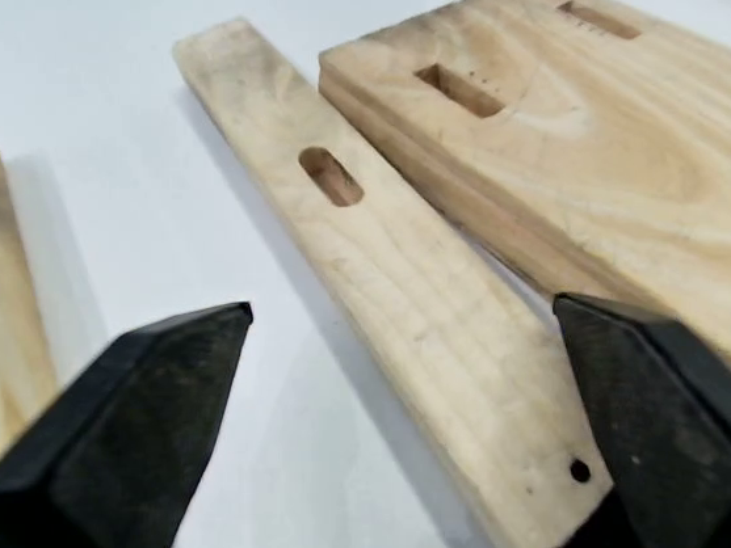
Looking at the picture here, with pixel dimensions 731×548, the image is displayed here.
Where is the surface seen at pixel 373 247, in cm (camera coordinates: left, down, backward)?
(-0.3, -0.8, -12.1)

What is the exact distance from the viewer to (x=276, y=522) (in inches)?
4.05

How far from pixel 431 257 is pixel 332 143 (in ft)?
0.22

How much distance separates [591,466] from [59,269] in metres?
0.18

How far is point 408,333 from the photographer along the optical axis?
0.10 meters

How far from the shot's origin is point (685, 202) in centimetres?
11.5

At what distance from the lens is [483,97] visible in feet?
0.51

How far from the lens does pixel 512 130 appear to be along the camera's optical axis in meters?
0.14

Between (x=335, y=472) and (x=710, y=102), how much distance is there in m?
0.18

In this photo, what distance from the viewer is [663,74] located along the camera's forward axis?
0.516 ft

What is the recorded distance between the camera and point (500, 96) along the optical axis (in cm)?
15.1

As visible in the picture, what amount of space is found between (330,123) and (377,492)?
133mm

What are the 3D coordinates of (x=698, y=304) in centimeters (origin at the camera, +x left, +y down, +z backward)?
(-8.2, 0.8, -9.5)

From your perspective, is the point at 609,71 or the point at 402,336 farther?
the point at 609,71

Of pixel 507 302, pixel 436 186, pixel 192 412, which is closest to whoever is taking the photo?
pixel 192 412

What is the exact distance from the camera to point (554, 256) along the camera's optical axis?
11.7 cm

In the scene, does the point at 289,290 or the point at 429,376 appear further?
the point at 289,290

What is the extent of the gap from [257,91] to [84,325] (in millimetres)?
115

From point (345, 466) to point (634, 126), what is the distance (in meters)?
0.15

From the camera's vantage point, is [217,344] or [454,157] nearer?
[217,344]

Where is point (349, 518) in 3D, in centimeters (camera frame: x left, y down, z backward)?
(0.4, 6.5, -10.3)

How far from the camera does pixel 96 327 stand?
0.460 feet

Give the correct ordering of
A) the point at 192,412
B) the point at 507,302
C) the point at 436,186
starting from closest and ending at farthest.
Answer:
the point at 192,412 < the point at 507,302 < the point at 436,186
